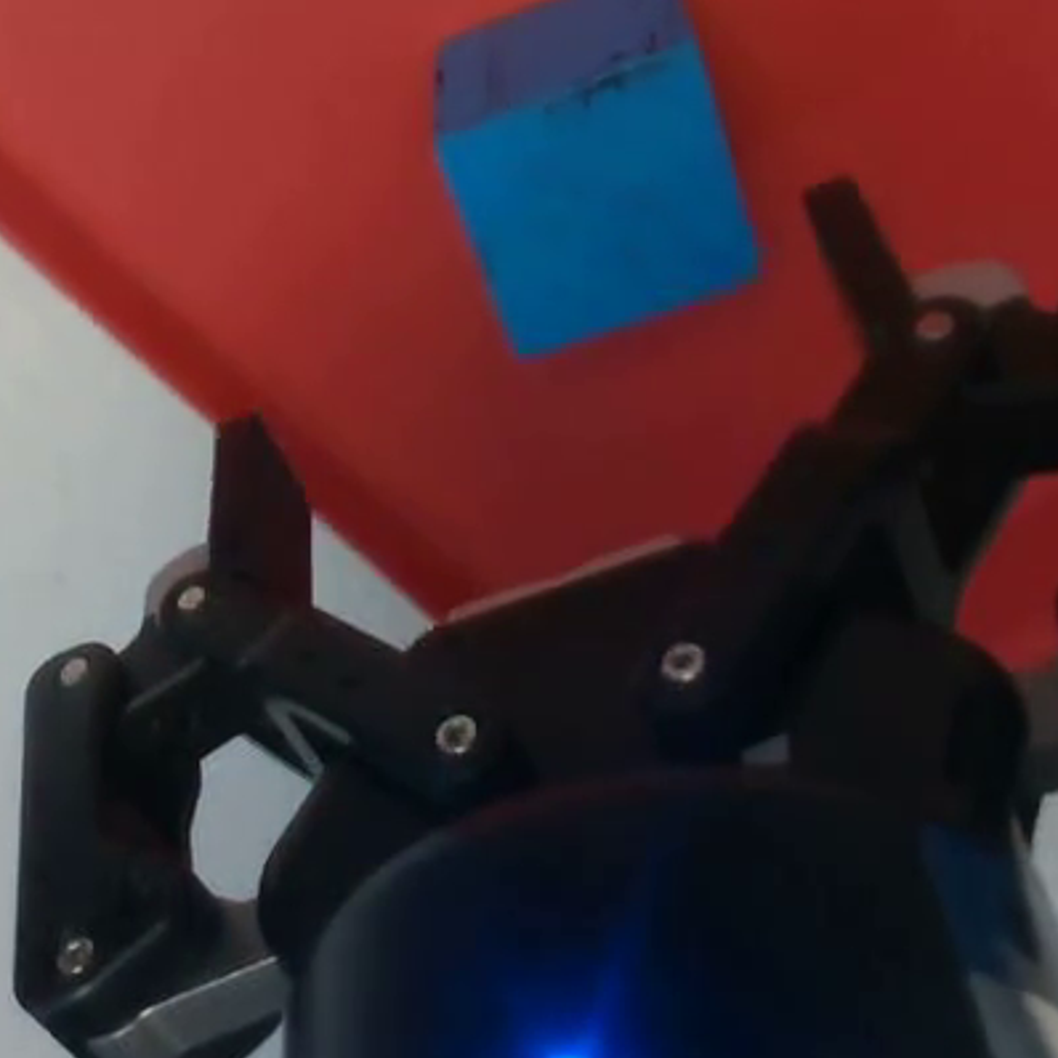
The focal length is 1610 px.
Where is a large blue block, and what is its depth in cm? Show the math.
Position in the image: (596, 160)
Endpoints: (534, 8), (642, 316)
Span in the image = sqrt((642 - 534)^2 + (316 - 8)^2) = 326 px
Actual span ≈ 6.5 cm
Depth = focal length * actual span / span in the image = 1610 * 6.5 / 326 = 32.1 cm
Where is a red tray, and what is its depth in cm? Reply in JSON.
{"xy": [120, 126], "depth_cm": 35.3}
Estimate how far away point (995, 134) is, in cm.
33.8
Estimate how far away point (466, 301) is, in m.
0.371
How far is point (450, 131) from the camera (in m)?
0.297
